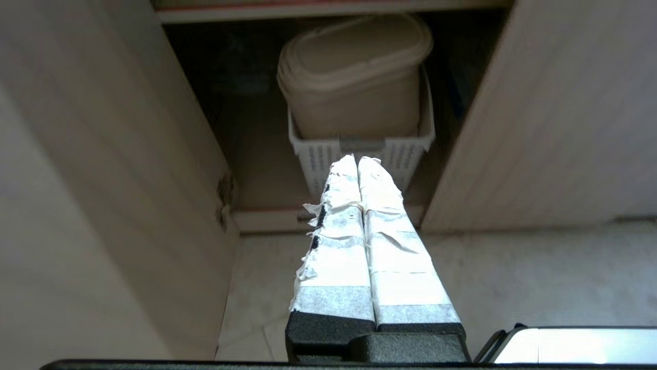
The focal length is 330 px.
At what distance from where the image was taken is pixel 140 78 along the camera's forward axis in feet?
1.266

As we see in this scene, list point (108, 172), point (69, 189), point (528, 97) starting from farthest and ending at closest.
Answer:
point (528, 97), point (108, 172), point (69, 189)

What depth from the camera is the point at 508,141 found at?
47.3cm

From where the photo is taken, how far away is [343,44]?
0.513 m

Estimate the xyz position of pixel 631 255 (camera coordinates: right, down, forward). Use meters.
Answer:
(0.664, 0.143, 0.719)

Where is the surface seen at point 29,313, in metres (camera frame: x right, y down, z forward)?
(-0.233, 0.096, 0.258)

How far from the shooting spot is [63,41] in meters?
0.281

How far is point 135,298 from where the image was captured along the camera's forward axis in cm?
37.9

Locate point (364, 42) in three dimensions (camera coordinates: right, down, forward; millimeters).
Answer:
(56, -225, 510)

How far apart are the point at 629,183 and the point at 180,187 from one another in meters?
0.746

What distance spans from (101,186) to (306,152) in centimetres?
33.3

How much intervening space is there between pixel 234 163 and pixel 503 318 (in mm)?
682

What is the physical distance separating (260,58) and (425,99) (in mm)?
534

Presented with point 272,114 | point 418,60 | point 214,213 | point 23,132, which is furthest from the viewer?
point 272,114

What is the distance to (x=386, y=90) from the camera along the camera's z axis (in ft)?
1.755

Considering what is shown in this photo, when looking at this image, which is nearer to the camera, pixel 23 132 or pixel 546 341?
pixel 23 132

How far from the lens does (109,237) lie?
33.8 cm

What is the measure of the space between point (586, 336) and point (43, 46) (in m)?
0.641

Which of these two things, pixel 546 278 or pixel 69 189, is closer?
pixel 69 189

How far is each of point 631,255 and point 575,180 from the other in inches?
12.91

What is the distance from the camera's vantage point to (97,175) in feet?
1.055

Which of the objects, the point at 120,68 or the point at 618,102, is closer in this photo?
the point at 120,68

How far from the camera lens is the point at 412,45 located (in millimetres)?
499
